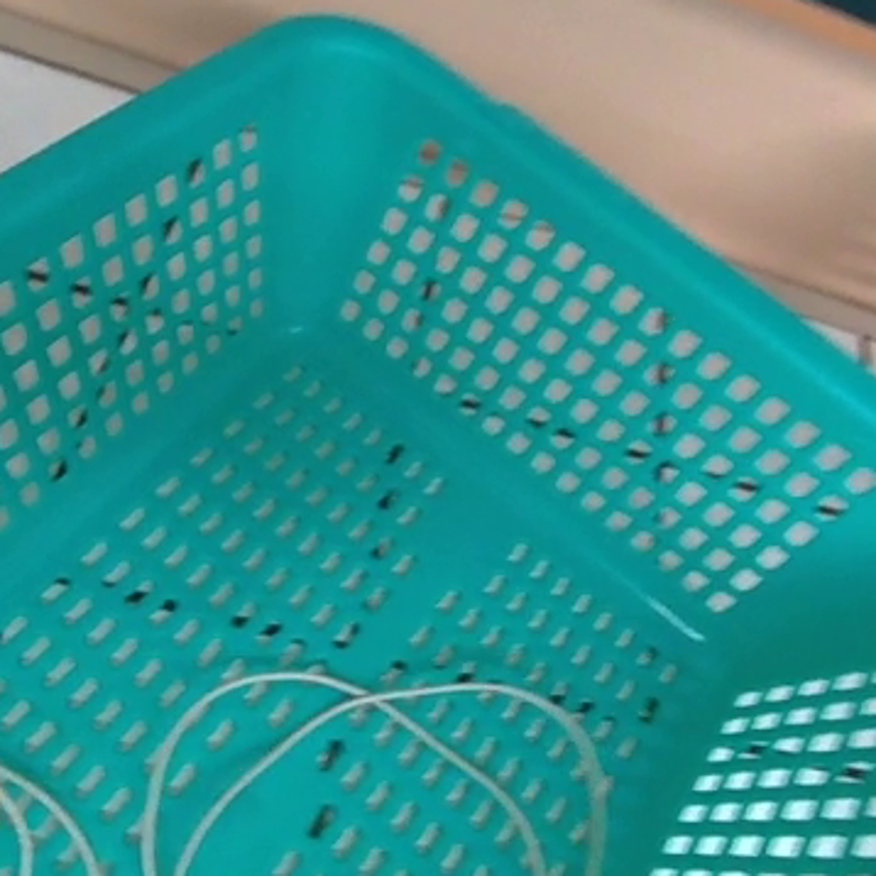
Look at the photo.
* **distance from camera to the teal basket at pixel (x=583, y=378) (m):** 0.30
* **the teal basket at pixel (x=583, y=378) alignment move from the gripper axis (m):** right 0.04, then down 0.06
